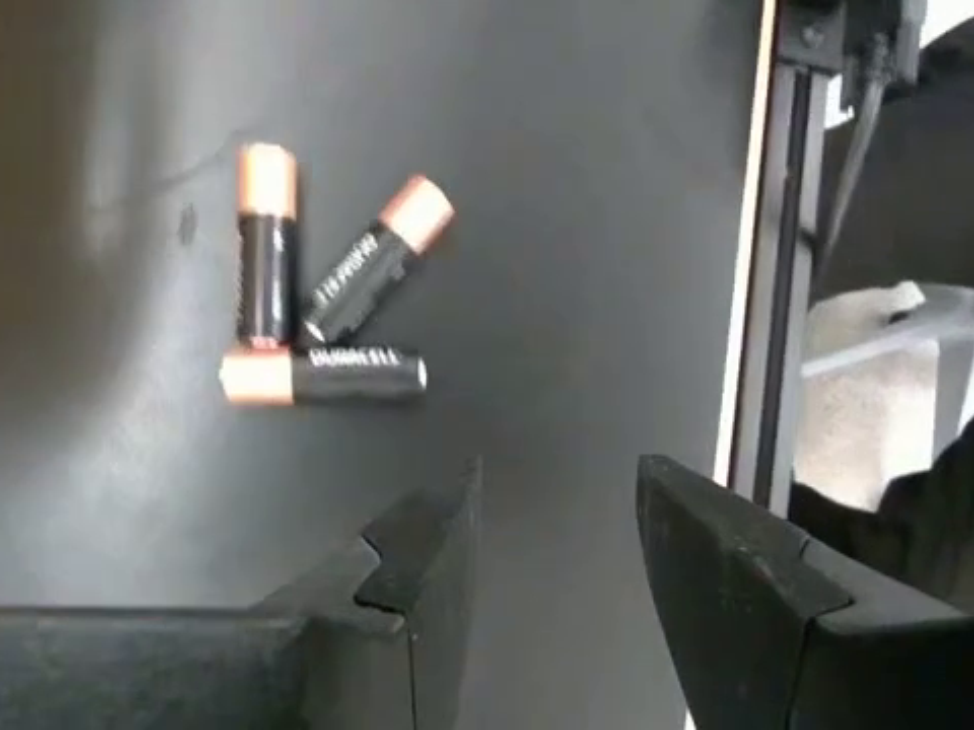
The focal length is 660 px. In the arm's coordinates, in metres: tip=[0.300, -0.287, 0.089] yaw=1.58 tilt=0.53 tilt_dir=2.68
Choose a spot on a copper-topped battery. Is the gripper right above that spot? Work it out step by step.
Copper-topped battery: pixel (402, 234)
Spot straight below the gripper: (459, 473)
Offset right in the picture ≈ -0.018 m
Offset up in the picture ≈ 0.065 m
Picture right, in the arm's axes = (cos(yaw), sin(yaw)) = (cos(1.58), sin(1.58)) = (-0.009, 1.000)
Picture up, in the arm's axes = (-sin(yaw), cos(yaw)) = (-1.000, -0.009)
Move = offset right × picture right + offset up × picture up = -0.018 × (-0.009, 1.000) + 0.065 × (-1.000, -0.009) = (-0.065, -0.019) m
Target = tip + move = (0.300, -0.287) + (-0.065, -0.019) = (0.235, -0.306) m
Length of the move = √((-0.065)² + (-0.019)²) = 0.068 m
Lined up (within 0.02 m)? 0.068 ≥ 0.02, so no
